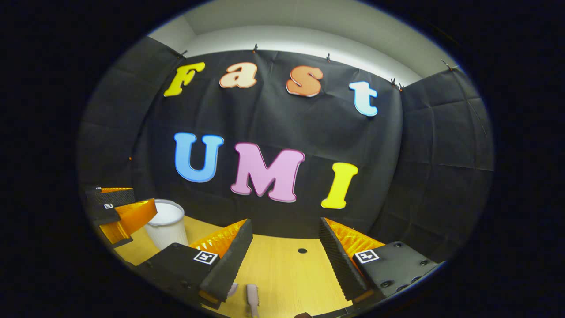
Operator: Checking: how far is point (401, 188) from my camera right now?
Robot: Around 25.2 in.
Operator: Where along the depth axis is point (325, 198), counting from the camera?
Robot: About 28.1 in from the camera.
Operator: What depth does the camera see point (264, 262) at?
Robot: Roughly 19.2 in from the viewpoint.
Operator: What's the straight distance from point (264, 262) over to point (333, 65)?
Robot: Around 50.3 in.
